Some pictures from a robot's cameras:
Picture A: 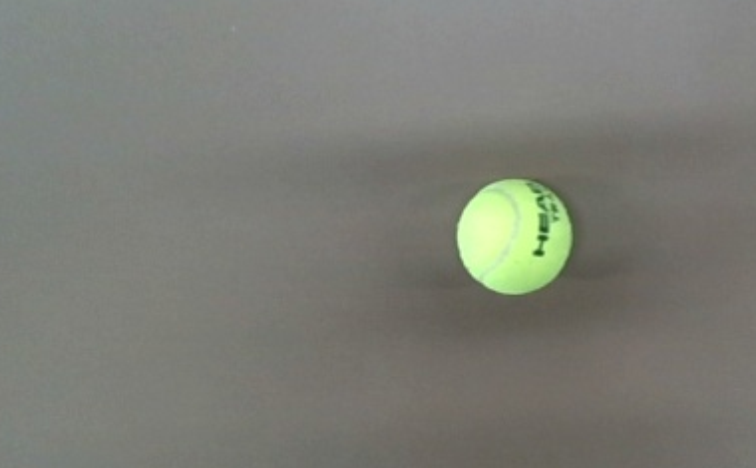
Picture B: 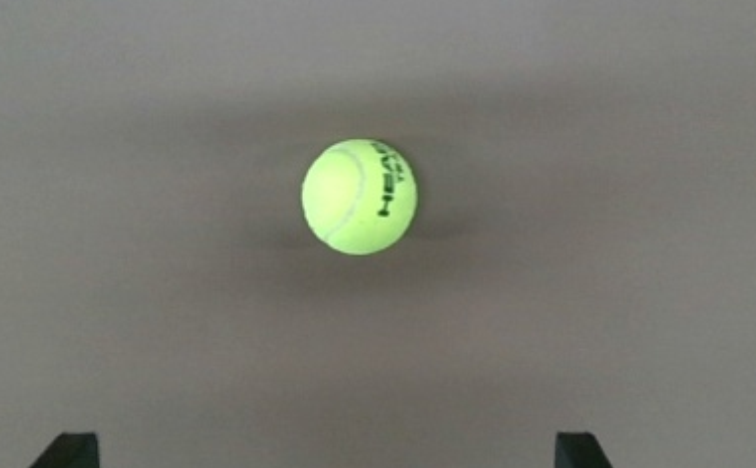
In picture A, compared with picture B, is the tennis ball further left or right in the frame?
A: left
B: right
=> B
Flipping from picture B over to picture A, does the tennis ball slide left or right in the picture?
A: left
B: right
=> B
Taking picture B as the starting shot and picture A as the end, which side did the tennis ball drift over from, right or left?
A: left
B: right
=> A
